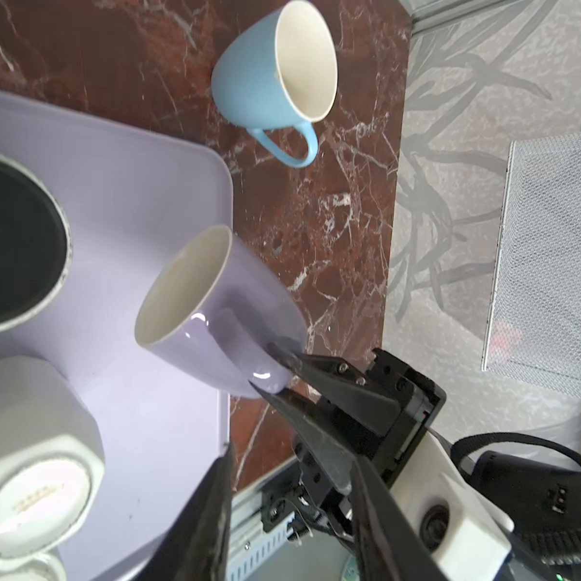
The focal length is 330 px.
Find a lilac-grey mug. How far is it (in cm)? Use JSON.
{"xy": [220, 307], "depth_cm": 17.3}
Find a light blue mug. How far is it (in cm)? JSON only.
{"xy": [275, 75], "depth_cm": 25.7}
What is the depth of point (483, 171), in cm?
62.1
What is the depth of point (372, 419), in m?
0.18
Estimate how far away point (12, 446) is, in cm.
15.6
